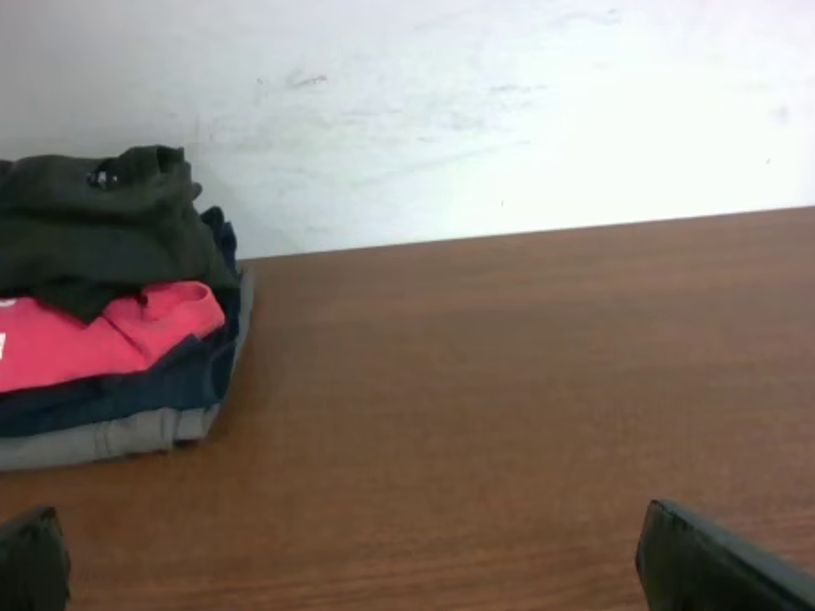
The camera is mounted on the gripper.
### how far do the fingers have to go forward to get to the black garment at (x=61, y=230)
295 millimeters

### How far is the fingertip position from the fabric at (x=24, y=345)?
332 millimeters

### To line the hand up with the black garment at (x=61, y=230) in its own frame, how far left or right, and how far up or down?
190 millimeters to the left; 39 millimeters down

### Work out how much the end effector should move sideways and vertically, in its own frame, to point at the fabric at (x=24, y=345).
202 millimeters to the left; 96 millimeters down

